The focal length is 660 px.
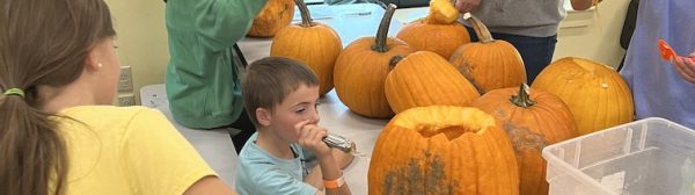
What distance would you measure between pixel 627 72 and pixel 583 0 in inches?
8.1

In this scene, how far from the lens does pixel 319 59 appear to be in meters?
1.61

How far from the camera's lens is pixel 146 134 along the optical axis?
765 millimetres

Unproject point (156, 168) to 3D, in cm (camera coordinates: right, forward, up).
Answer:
(-22, 77, -8)

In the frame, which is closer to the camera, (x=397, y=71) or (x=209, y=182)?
(x=209, y=182)

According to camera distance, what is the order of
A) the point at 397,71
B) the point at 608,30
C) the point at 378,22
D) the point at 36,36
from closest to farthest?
the point at 36,36 < the point at 397,71 < the point at 378,22 < the point at 608,30

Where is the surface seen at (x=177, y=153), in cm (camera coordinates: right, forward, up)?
(-20, 78, -7)

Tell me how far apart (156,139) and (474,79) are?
0.76 meters

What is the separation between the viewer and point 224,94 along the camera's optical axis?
184 cm

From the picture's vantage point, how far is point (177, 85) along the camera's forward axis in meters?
1.86

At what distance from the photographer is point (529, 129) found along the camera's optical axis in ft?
3.45

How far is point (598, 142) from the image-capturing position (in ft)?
3.20

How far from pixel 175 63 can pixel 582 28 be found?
99.0 inches

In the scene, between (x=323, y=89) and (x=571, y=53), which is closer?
(x=323, y=89)

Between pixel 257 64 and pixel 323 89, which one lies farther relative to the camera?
pixel 323 89

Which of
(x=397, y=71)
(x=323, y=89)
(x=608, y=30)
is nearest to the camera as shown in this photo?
(x=397, y=71)

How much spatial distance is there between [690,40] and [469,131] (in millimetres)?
544

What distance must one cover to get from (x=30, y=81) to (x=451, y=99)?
0.73 metres

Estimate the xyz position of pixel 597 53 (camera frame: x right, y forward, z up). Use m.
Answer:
(1.42, 3.75, 0.25)

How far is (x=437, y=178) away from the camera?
0.95 m

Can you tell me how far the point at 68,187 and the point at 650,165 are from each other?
0.83 m

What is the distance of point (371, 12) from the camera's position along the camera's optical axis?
2516 mm

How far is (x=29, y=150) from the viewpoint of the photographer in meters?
0.73
